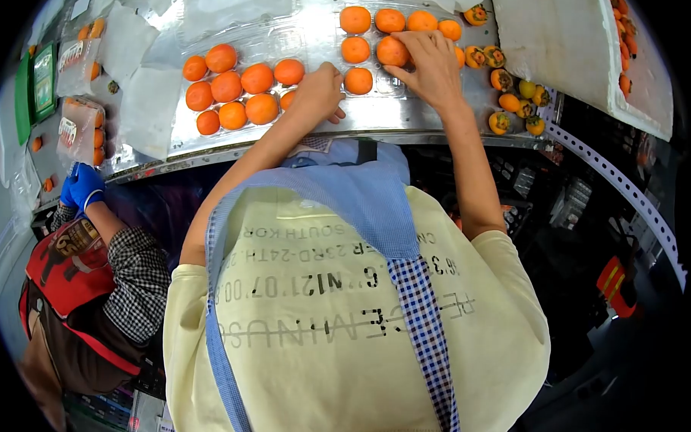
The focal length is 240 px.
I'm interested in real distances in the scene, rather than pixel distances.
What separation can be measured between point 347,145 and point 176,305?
303 mm

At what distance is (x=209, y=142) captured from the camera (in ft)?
1.22

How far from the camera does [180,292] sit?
0.20 metres

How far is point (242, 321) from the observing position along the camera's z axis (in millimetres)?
134

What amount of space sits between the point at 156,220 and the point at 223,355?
1.535 ft

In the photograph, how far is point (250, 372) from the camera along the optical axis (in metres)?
0.12

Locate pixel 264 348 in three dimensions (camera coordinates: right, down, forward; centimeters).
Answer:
(-5.1, 8.5, 12.6)

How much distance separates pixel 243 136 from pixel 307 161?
17.0cm

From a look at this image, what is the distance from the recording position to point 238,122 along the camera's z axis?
0.33 meters

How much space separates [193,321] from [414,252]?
0.19 m

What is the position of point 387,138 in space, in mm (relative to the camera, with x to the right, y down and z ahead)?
(74, -135, 391)

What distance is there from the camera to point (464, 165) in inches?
11.84

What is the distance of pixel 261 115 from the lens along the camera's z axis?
328mm

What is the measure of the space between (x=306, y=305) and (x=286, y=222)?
0.242ft

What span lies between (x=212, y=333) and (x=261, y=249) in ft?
0.27

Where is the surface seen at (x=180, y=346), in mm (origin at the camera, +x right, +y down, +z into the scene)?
(-139, 113, 139)

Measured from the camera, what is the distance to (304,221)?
19.1 cm

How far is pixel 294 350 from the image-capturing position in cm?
12.7
